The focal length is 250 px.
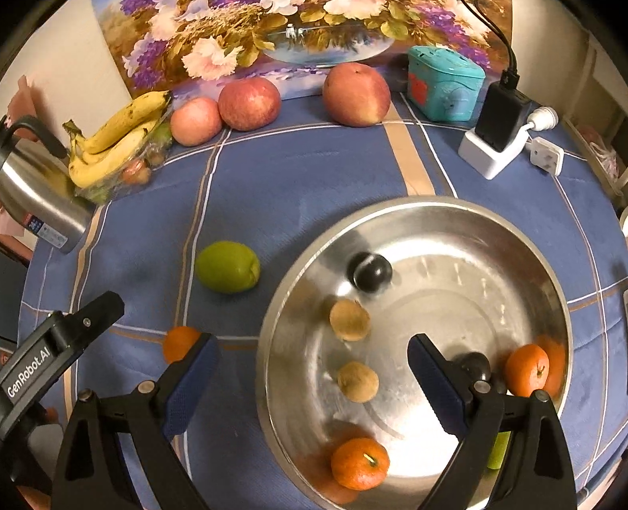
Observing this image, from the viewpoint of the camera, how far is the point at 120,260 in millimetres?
218

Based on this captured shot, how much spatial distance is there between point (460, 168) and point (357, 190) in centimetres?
11.7

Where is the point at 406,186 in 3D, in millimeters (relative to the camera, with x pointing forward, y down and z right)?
(193, -59, 79)

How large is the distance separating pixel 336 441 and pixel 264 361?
75mm

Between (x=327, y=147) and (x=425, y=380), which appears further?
(x=327, y=147)

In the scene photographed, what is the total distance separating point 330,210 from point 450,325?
0.423ft

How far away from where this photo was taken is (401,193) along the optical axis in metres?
0.19

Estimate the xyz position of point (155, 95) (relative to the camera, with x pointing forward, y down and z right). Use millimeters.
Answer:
(203, -199, -192)

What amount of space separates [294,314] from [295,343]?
0.02m

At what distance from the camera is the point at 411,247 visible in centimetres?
17.1

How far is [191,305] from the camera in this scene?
0.599ft

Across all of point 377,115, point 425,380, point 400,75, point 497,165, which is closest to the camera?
point 425,380

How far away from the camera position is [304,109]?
0.896ft

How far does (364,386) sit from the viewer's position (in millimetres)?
125

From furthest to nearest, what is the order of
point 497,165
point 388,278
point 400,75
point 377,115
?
point 400,75, point 377,115, point 497,165, point 388,278

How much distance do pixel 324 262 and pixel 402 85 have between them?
11.44 inches

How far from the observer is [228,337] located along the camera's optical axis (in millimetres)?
168

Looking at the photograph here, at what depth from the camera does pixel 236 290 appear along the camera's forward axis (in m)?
0.17

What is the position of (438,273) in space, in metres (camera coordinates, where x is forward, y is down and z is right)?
(0.165, 0.013, 0.093)

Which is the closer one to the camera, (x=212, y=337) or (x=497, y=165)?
(x=212, y=337)

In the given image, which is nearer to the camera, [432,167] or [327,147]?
[432,167]

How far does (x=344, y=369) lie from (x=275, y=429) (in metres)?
0.06

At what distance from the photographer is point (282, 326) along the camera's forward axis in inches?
5.52
